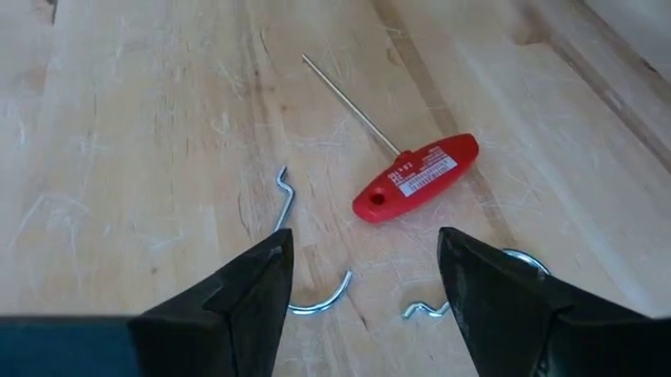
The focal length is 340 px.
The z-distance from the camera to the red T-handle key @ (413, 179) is 6 inches.
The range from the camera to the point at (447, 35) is 10 inches.
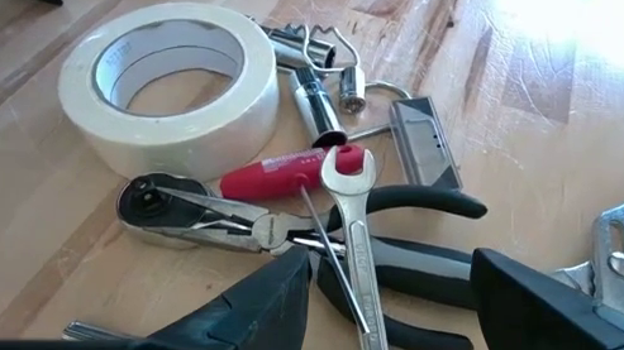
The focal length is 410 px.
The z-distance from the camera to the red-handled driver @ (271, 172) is 9 inches.
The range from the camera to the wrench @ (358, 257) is 7 inches.
